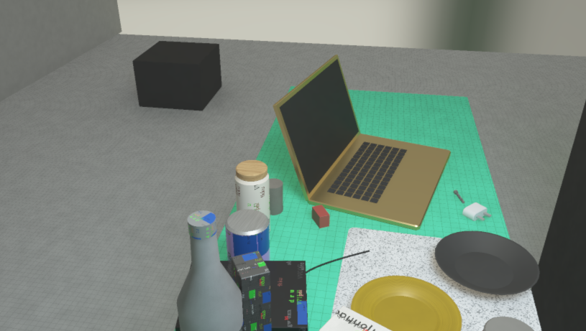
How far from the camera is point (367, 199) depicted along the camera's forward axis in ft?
3.736

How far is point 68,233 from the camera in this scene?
2547 mm

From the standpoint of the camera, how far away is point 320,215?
1.059 meters

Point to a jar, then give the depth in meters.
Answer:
(252, 187), 0.967 meters

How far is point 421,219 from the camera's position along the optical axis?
1077 mm

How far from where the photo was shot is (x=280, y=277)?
855 mm

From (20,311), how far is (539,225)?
2340 millimetres

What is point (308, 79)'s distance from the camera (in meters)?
1.195

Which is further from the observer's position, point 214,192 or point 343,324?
point 214,192

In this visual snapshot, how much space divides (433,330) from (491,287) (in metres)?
0.155

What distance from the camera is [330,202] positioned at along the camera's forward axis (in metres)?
1.128

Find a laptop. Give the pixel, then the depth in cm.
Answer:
(354,156), 130.3 cm

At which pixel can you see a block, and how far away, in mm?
[321, 216], 1056 mm

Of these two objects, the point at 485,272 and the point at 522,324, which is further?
the point at 485,272

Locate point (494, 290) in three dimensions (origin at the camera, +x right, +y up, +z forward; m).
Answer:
(0.337, -0.209, 0.903)

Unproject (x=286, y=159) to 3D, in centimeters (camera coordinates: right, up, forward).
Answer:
(-1.6, 1.4, 131.7)

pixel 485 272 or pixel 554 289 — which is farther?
pixel 554 289

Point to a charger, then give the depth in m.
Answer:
[475, 212], 1.085 m

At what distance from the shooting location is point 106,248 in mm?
2448

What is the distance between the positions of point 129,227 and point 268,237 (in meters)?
1.848

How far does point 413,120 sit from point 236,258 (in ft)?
3.194
